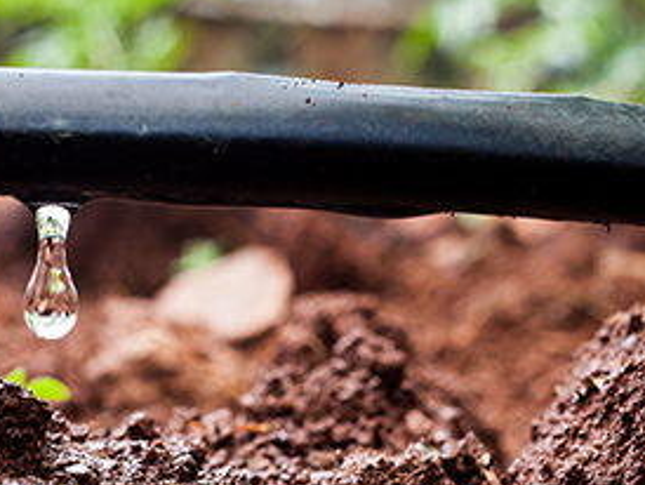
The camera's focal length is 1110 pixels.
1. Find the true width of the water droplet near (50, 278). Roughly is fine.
6 millimeters.
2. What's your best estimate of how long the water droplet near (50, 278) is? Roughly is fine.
18 millimeters.
